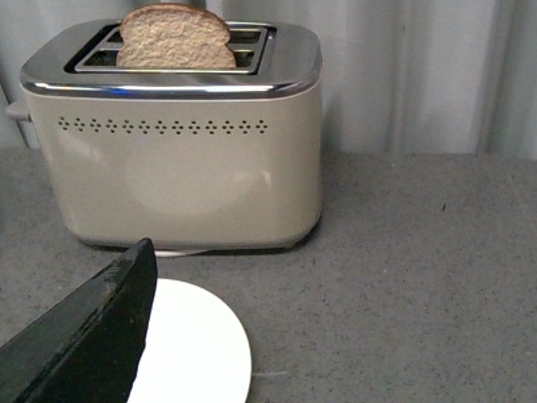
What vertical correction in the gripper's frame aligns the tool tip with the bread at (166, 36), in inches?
down by 3.1 in
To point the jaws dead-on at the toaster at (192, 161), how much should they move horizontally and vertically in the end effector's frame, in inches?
left by 4.4 in, down by 6.6 in
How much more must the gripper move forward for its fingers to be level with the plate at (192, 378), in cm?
16.0 cm
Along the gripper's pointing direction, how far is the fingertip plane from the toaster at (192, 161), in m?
0.290 m
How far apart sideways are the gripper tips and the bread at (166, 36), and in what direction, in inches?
left by 5.4 in
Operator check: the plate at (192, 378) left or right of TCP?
left
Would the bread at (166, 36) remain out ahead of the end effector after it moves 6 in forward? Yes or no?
yes
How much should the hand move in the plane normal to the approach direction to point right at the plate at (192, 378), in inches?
left by 3.9 in, down by 10.5 in
